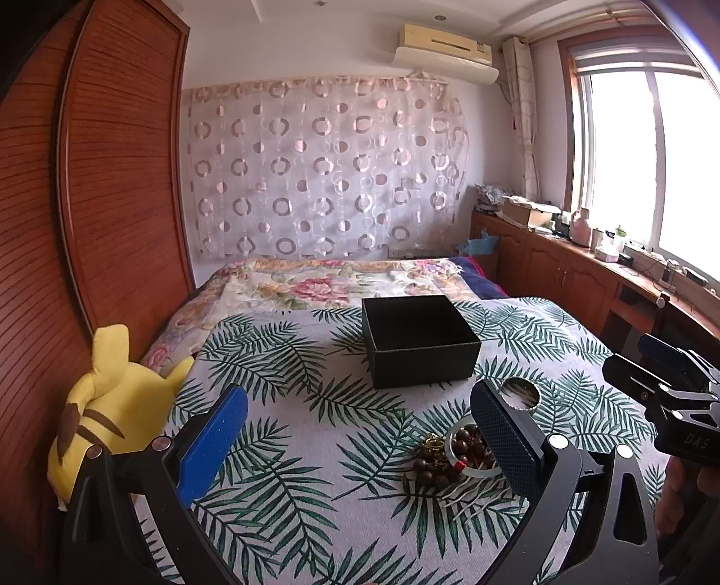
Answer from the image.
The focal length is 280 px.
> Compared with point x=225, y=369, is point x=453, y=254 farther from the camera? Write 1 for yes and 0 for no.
1
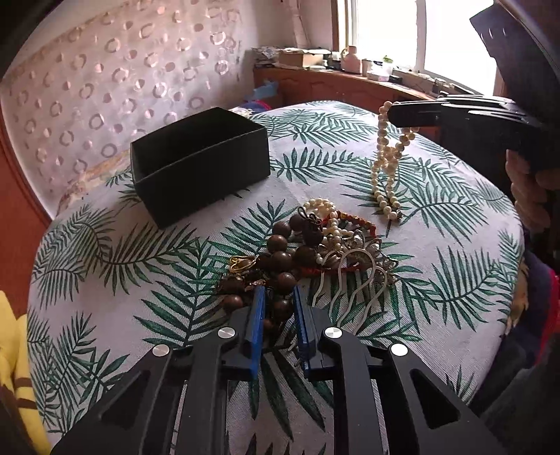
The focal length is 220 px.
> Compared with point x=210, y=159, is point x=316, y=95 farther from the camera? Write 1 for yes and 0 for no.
1
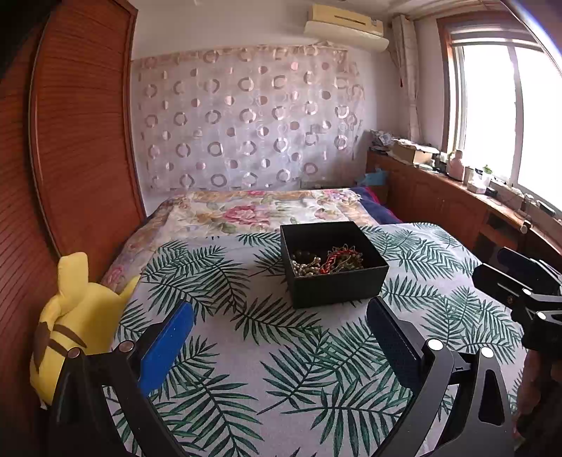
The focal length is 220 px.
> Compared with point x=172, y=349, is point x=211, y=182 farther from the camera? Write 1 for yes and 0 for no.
1
